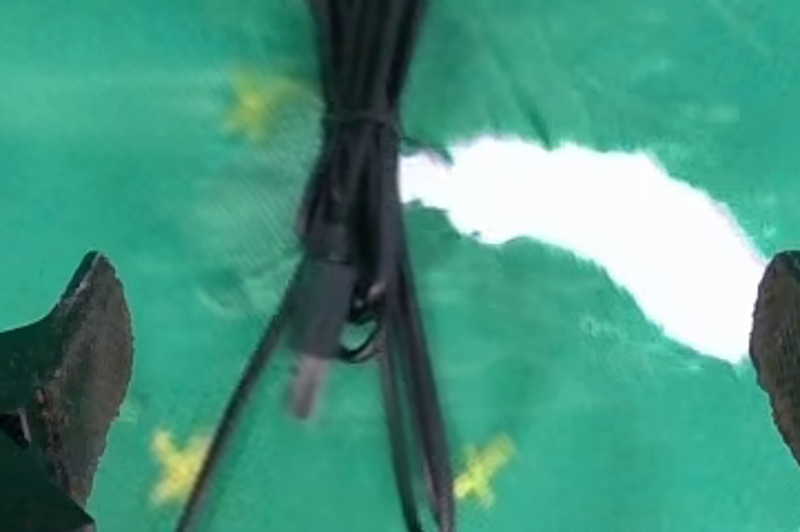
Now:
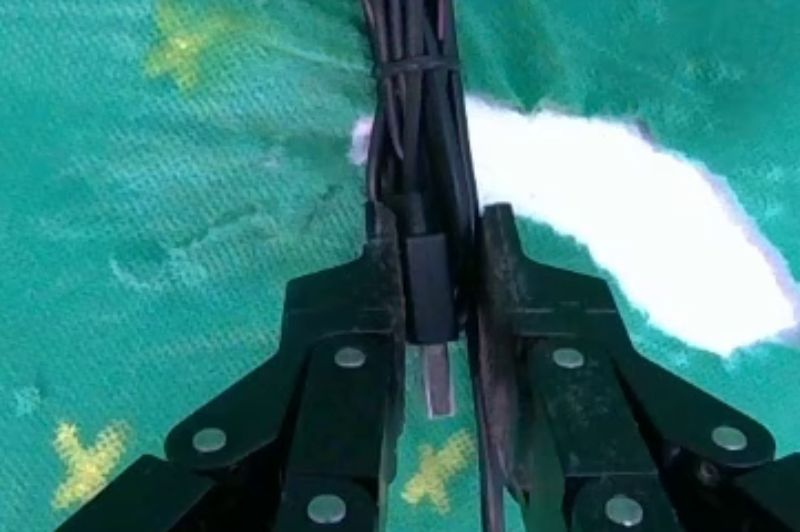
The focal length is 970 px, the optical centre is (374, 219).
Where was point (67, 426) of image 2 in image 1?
[163, 432]
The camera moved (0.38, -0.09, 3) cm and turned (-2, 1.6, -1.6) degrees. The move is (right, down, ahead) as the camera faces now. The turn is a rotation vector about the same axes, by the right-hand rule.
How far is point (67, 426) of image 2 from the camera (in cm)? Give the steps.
Same point in image 1: (163, 432)
Lens distortion: small
Corrected for the turn = (163, 432) rotated by (2, -1.6, 1.6) degrees = (131, 392)
Shift in x = 131 - 67 = 64 px
Pixels from centre = 131 - 374 = -243 px
Depth = (focal length × move right - pixels from centre × move ahead) / shift = (970 × 0.38 - (-243) × 3) / 64 = (368.6 - (-729)) / 64 = 1097.6 / 64 = 17.1 cm
